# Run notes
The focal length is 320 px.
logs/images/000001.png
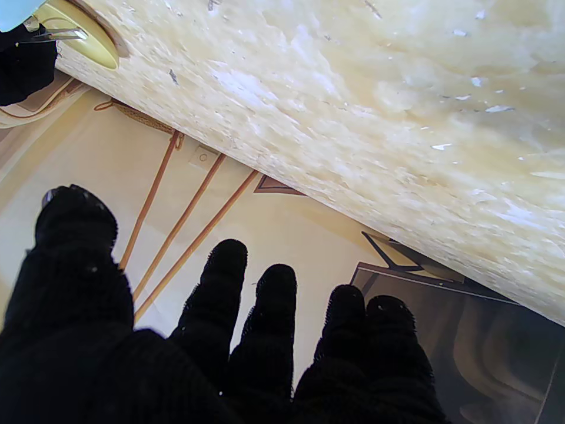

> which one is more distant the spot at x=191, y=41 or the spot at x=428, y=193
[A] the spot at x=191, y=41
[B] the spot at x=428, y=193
[B] the spot at x=428, y=193
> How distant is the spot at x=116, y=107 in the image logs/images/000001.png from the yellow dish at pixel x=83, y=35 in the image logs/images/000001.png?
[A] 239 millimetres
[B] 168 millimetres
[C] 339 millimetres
[C] 339 millimetres
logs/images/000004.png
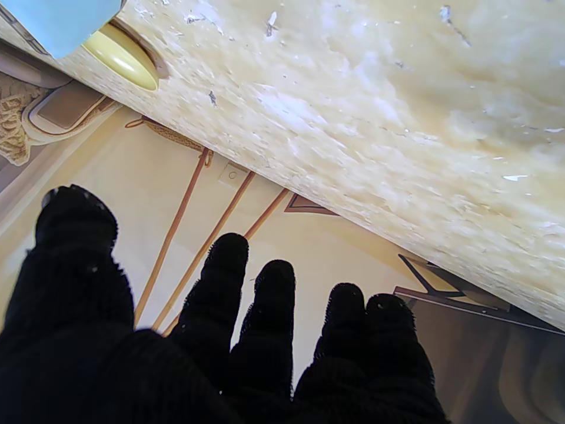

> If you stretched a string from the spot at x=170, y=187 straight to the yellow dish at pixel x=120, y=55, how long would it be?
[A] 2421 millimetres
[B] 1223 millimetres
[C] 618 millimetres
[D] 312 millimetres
[D] 312 millimetres
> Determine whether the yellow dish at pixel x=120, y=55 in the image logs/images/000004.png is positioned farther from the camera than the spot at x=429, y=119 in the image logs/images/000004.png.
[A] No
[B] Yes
[B] Yes
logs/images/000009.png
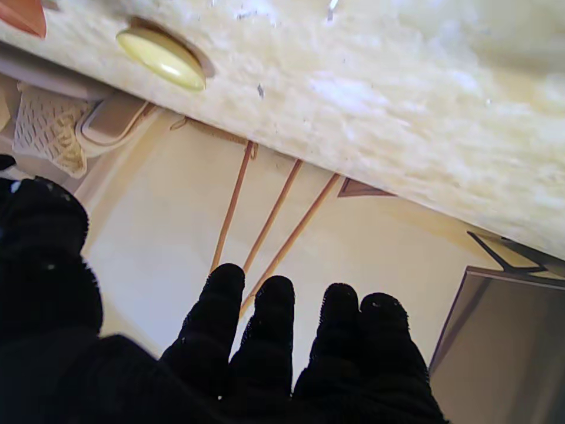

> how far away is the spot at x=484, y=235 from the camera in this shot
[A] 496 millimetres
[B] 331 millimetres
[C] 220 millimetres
[A] 496 millimetres
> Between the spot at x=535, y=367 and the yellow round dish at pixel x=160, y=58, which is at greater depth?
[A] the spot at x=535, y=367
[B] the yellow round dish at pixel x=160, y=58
[A] the spot at x=535, y=367
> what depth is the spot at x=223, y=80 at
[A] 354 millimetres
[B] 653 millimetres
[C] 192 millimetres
[A] 354 millimetres
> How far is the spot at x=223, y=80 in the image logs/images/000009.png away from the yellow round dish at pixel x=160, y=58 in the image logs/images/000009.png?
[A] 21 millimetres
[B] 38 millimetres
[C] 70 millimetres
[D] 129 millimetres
[C] 70 millimetres
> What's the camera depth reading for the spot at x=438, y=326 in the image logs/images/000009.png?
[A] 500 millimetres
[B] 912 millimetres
[A] 500 millimetres
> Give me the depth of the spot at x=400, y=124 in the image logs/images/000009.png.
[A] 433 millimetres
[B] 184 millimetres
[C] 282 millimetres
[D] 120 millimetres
[C] 282 millimetres
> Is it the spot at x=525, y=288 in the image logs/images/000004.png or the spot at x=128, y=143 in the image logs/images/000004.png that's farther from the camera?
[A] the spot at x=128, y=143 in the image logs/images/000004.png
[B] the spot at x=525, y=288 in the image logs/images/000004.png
[A] the spot at x=128, y=143 in the image logs/images/000004.png
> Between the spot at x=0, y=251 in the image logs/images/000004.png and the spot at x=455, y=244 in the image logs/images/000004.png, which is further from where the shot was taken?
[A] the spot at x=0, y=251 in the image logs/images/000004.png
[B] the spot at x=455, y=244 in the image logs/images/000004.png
[A] the spot at x=0, y=251 in the image logs/images/000004.png
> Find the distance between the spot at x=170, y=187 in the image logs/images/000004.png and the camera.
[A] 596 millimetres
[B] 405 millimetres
[A] 596 millimetres
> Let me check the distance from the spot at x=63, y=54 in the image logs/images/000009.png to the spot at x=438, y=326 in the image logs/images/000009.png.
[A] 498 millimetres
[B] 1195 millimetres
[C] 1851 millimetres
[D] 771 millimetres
[D] 771 millimetres
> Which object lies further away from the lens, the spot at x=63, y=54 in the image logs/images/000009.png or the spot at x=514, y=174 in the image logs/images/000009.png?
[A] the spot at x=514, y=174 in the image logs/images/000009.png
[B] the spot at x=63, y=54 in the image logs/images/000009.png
[B] the spot at x=63, y=54 in the image logs/images/000009.png
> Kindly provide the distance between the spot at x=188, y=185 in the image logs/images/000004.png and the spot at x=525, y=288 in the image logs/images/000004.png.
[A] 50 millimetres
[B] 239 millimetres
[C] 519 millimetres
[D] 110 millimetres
[C] 519 millimetres
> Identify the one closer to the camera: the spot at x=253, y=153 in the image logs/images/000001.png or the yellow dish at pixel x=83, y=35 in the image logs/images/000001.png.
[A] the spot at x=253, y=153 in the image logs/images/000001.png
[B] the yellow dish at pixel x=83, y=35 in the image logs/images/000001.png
[B] the yellow dish at pixel x=83, y=35 in the image logs/images/000001.png
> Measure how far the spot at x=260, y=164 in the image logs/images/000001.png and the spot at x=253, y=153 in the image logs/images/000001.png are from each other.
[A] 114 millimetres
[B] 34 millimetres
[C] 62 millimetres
[B] 34 millimetres
